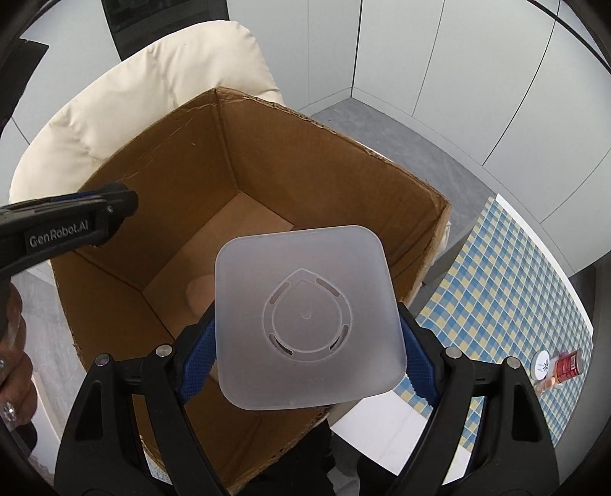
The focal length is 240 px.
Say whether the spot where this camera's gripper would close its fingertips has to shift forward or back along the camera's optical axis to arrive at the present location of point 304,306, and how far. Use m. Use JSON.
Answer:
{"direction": "back", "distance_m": 0.033}

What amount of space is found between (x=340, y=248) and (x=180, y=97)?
1.238ft

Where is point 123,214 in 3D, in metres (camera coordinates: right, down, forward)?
(-0.132, -0.020, 0.132)

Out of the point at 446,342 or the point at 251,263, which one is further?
the point at 446,342

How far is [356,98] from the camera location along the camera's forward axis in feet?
4.181

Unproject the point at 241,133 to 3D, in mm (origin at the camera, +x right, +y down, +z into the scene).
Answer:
(-85, -143, 280)

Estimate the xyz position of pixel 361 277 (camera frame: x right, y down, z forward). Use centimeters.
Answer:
(2.4, 1.6, 10.1)

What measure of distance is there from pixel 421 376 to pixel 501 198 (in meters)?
0.520

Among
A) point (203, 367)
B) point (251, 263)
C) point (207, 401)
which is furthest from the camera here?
point (207, 401)

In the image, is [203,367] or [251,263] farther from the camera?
[251,263]

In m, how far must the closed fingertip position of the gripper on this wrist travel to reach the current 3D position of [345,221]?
0.172

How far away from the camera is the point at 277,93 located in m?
0.360

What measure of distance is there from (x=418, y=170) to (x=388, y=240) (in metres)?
0.942

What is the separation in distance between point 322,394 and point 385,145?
47.77 inches

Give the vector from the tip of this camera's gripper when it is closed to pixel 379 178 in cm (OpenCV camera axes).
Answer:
(6.4, -9.3, 7.0)

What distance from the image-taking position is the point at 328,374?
0.083 meters

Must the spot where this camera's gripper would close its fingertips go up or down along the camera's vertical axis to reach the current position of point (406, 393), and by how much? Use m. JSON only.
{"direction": "down", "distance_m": 0.162}

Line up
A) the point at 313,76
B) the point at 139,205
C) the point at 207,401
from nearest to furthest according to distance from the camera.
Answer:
the point at 207,401 → the point at 139,205 → the point at 313,76

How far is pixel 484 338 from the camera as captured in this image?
265 mm

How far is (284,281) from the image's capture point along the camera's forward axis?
10.1 cm

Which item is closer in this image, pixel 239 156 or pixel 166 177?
pixel 166 177

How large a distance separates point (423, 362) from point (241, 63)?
43.3 cm

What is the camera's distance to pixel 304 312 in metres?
0.095

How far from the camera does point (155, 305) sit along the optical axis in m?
0.321

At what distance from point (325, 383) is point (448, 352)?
49 millimetres

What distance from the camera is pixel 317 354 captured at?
87mm

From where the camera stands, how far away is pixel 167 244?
337mm
